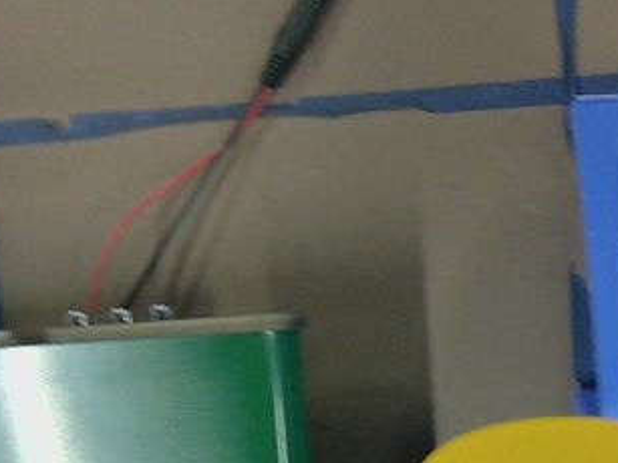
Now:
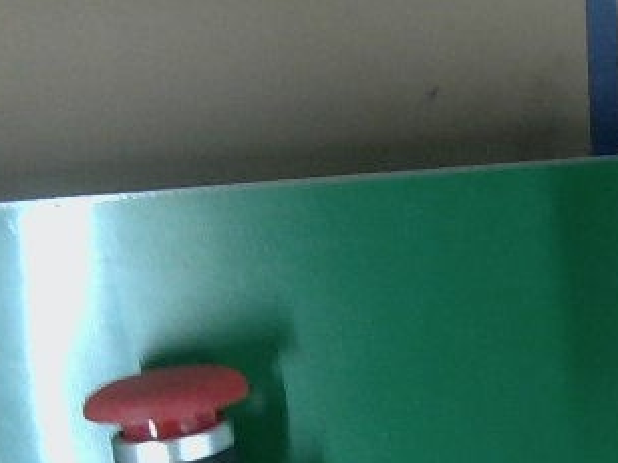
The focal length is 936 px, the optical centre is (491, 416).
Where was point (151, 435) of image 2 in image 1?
out of view
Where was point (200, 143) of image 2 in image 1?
out of view
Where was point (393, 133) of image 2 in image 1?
out of view
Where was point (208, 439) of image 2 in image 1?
out of view
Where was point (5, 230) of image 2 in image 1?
out of view
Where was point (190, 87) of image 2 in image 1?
out of view
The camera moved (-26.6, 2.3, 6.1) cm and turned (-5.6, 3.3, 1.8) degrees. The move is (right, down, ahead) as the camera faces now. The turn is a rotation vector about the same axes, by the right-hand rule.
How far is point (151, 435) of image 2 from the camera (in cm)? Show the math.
In image 1: out of view, so can't triangulate
Depth by eye ≈ 22.9 cm
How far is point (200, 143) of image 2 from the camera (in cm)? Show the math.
In image 1: out of view, so can't triangulate
Depth by eye ≈ 30.1 cm
